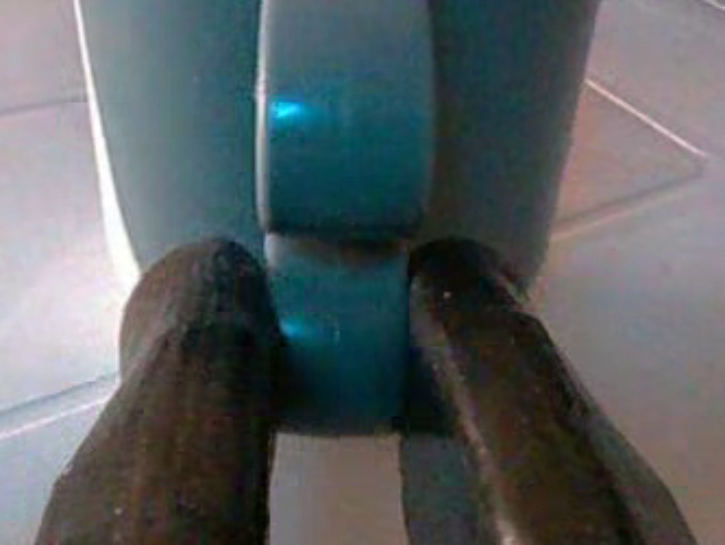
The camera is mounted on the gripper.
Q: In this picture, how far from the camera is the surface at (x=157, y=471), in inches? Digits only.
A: 2.4
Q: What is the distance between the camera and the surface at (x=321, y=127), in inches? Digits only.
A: 3.0
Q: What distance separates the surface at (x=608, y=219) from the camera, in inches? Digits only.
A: 8.9
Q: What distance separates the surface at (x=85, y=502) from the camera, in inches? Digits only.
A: 2.4
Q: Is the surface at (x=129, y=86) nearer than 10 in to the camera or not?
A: yes
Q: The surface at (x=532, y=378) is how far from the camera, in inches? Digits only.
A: 2.8
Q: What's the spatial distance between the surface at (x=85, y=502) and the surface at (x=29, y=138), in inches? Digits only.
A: 7.5
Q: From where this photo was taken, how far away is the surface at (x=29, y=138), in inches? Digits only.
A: 9.1
